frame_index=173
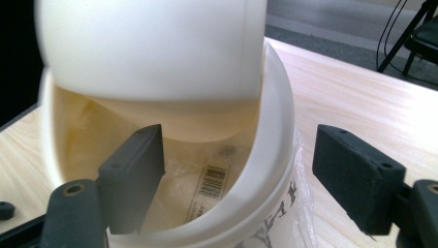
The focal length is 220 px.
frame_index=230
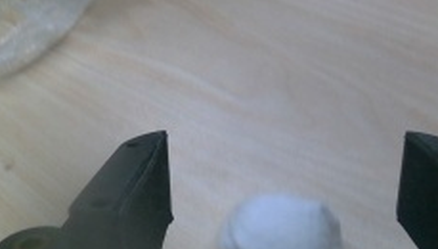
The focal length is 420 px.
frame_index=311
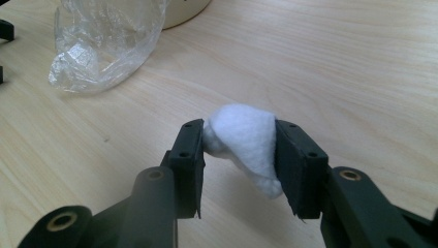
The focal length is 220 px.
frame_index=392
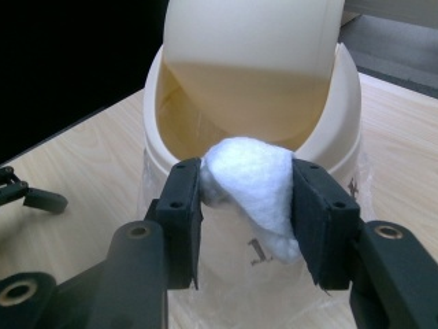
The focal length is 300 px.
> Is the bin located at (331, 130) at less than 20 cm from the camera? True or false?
true
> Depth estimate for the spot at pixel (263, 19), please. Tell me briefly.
Roughly 13.2 cm.
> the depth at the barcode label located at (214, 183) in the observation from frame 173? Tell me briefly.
Roughly 23.6 cm from the viewpoint.
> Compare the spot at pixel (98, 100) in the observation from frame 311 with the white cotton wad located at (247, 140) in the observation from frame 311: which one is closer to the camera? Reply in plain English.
Should be the white cotton wad located at (247, 140) in the observation from frame 311.
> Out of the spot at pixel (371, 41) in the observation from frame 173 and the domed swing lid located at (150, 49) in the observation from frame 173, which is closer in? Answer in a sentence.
Pretty sure it's the domed swing lid located at (150, 49) in the observation from frame 173.
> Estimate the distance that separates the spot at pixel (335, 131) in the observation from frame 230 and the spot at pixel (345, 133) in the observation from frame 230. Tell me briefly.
Around 0.4 cm.
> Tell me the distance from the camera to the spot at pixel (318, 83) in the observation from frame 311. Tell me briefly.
About 17.0 cm.
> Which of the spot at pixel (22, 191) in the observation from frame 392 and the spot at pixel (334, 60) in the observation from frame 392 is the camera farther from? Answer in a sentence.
The spot at pixel (22, 191) in the observation from frame 392, it's more distant.
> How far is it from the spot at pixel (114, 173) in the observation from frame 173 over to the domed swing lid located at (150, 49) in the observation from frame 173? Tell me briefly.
~4.0 cm
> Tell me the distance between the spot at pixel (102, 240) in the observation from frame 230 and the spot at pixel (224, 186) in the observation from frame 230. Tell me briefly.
~9.8 cm
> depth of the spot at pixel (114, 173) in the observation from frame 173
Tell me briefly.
Its depth is about 6.5 cm.
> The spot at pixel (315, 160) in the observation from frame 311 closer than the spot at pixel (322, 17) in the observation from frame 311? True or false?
true
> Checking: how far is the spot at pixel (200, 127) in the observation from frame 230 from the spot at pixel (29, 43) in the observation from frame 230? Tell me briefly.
~10.5 cm
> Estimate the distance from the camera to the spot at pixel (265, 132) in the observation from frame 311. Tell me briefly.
8.9 cm or so.
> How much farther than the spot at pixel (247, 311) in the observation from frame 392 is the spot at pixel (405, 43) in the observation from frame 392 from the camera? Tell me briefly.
About 149.4 cm.
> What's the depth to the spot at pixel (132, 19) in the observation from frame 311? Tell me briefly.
I'd say 23.3 cm.
